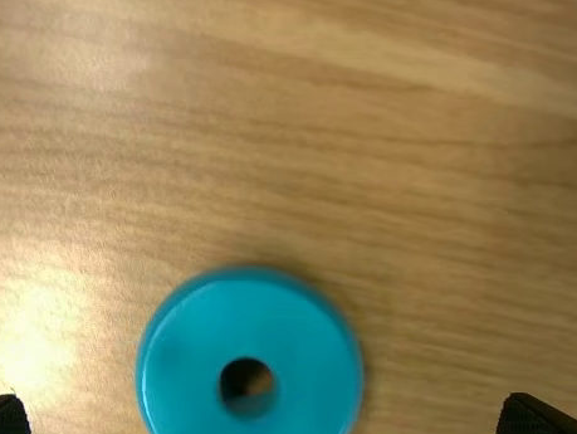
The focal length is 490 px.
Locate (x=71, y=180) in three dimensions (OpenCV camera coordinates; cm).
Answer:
(-6.7, -1.1, 14.7)

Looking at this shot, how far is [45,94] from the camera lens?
0.15 meters

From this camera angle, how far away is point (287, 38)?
0.15m

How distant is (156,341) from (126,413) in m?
0.04

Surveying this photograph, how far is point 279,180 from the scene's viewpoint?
5.87 inches

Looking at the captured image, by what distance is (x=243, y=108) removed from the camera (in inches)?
5.90

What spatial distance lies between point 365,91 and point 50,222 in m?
0.10

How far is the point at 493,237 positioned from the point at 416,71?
55 mm

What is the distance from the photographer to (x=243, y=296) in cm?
12.8

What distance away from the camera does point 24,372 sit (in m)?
0.14

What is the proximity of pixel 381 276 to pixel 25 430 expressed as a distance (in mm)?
102

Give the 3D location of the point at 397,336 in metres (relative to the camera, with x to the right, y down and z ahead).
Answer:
(0.033, 0.036, 0.148)

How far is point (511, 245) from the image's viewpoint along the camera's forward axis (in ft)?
0.49

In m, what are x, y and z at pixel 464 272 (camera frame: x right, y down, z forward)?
(0.053, 0.017, 0.150)

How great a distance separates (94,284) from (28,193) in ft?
0.12

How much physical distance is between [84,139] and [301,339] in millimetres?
89

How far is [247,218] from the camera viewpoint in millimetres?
148

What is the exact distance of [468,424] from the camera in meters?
0.15
